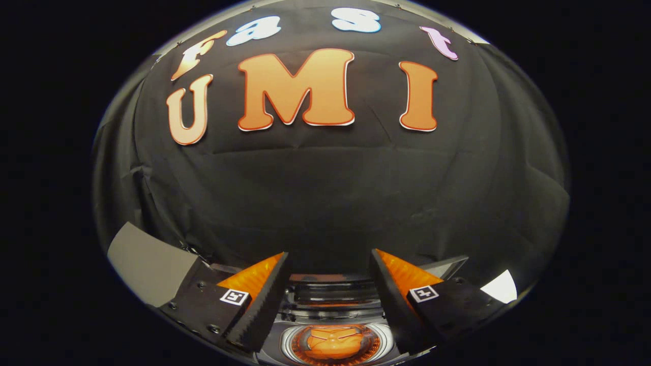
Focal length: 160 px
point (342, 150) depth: 49 centimeters.
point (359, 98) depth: 42 centimeters.
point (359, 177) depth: 54 centimeters.
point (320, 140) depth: 47 centimeters.
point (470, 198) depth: 63 centimeters.
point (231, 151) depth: 46 centimeters.
